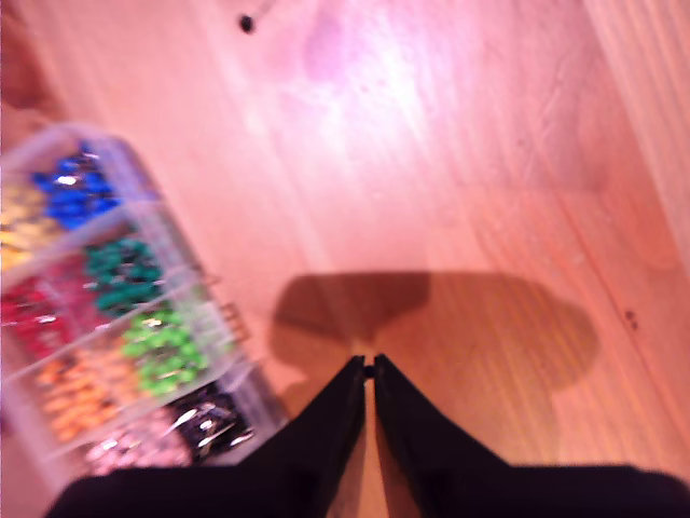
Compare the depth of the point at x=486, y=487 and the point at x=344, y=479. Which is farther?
point at x=344, y=479

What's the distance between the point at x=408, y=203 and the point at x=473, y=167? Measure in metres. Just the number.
0.020

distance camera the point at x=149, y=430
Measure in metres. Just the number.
0.144

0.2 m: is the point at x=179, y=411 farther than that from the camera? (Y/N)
N

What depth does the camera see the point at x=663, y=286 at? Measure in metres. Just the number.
0.131

